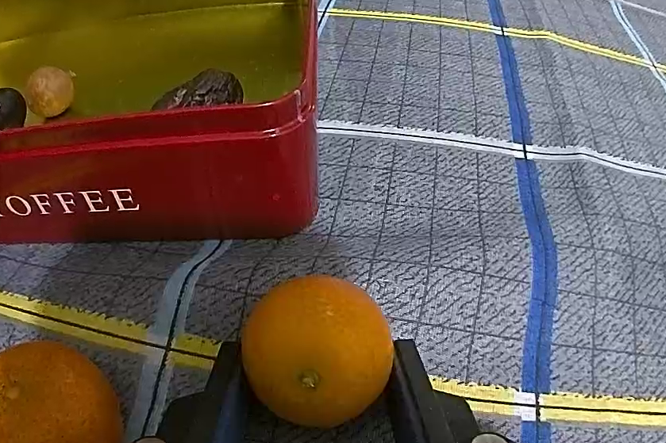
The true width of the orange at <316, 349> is 3 cm.
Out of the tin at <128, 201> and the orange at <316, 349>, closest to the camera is the orange.
